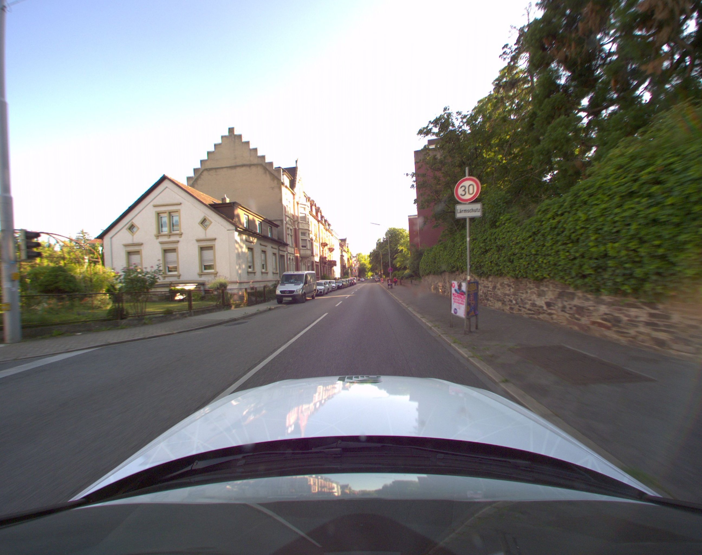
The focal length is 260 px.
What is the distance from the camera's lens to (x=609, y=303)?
4948 mm

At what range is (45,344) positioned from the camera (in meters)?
7.40

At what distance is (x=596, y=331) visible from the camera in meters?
5.28

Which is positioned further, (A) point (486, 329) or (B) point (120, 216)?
(B) point (120, 216)

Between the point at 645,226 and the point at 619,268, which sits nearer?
the point at 645,226

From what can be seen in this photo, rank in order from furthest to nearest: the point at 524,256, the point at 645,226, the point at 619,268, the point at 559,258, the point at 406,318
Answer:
the point at 406,318
the point at 524,256
the point at 559,258
the point at 619,268
the point at 645,226

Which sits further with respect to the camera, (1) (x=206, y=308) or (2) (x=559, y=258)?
(1) (x=206, y=308)

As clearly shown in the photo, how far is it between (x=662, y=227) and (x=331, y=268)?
62.9 meters

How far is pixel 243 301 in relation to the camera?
20179 millimetres

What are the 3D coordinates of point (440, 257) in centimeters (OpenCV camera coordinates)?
(522, -114, 1620)

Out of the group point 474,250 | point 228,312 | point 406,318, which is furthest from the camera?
point 228,312

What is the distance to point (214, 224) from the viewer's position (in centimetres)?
2040

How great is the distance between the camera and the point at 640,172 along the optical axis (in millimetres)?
3903

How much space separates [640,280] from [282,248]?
30130 millimetres

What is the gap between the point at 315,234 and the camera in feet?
164

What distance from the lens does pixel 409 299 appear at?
1681 cm

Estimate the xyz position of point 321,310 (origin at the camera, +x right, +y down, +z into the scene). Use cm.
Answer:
(-172, 170, 1297)

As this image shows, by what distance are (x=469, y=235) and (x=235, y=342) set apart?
379 inches

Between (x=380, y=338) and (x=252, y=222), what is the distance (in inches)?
833

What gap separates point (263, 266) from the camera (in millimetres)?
26198

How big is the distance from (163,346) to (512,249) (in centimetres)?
1008

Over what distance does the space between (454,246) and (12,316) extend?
15.9 meters

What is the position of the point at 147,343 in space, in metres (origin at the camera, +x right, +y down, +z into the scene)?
(-5.97, 1.91, 7.54)
